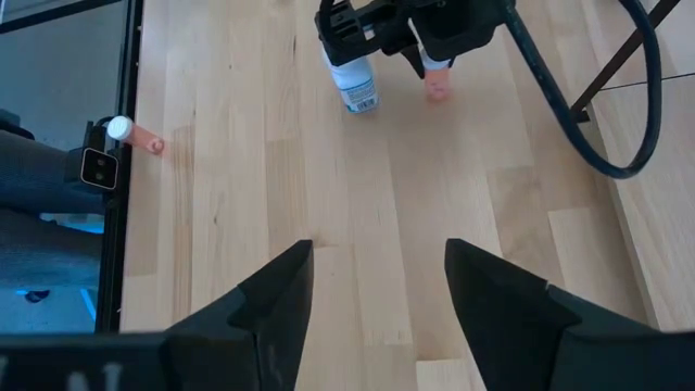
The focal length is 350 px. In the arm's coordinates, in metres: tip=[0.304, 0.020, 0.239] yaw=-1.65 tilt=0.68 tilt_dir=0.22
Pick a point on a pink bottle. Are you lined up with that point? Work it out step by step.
Pink bottle: at (124, 130)
Where the gripper would land if lowered vertically: (417, 284)
Gap right in the picture ≈ -0.311 m
Gap up in the picture ≈ 0.163 m
Picture right, in the arm's axes = (cos(yaw), sin(yaw)) = (cos(-1.65), sin(-1.65)) = (-0.079, -0.997)
Picture up, in the arm's axes = (-sin(yaw), cos(yaw)) = (0.997, -0.079)
Move = gap right × picture right + gap up × picture up = -0.311 × (-0.079, -0.997) + 0.163 × (0.997, -0.079) = (0.187, 0.297) m
Goal = tip + move = (0.304, 0.020) + (0.187, 0.297) = (0.491, 0.317) m
Distance to move = √(0.187² + 0.297²) = 0.351 m
Lined up (within 0.02 m)? 0.351 ≥ 0.02, so no
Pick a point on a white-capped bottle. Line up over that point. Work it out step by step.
White-capped bottle: at (353, 75)
Where the gripper would land if lowered vertically: (417, 284)
Gap right in the picture ≈ -0.047 m
Gap up in the picture ≈ 0.188 m
Picture right, in the arm's axes = (cos(yaw), sin(yaw)) = (cos(-1.65), sin(-1.65)) = (-0.079, -0.997)
Picture up, in the arm's axes = (-sin(yaw), cos(yaw)) = (0.997, -0.079)
Move = gap right × picture right + gap up × picture up = -0.047 × (-0.079, -0.997) + 0.188 × (0.997, -0.079) = (0.191, 0.032) m
Goal = tip + move = (0.304, 0.020) + (0.191, 0.032) = (0.495, 0.052) m
Distance to move = √(0.191² + 0.032²) = 0.194 m
Lined up before the move (within 0.02 m)? 0.194 ≥ 0.02, so no
